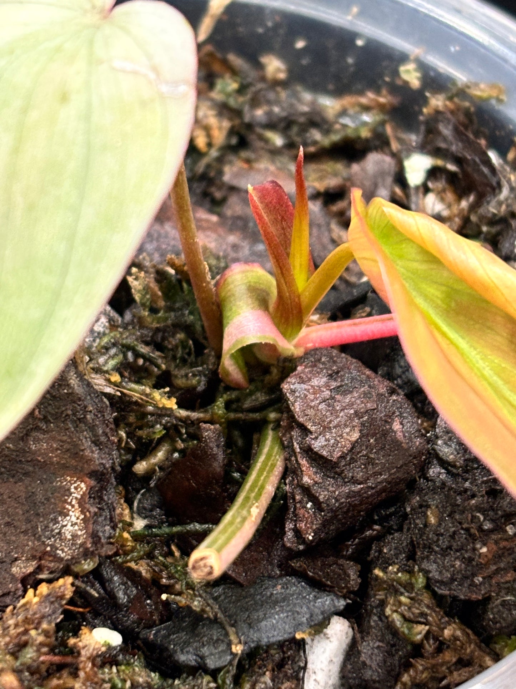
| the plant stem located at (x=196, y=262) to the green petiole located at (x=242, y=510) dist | 3.9 cm. |
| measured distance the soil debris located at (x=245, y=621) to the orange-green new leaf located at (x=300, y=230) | 5.8 cm. |
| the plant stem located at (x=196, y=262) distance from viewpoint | 13.0 cm. |
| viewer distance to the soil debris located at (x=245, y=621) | 12.3 cm. |
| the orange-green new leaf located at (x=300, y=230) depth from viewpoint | 12.6 cm. |
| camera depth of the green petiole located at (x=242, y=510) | 11.6 cm. |
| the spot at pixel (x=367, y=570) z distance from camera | 13.1 cm. |
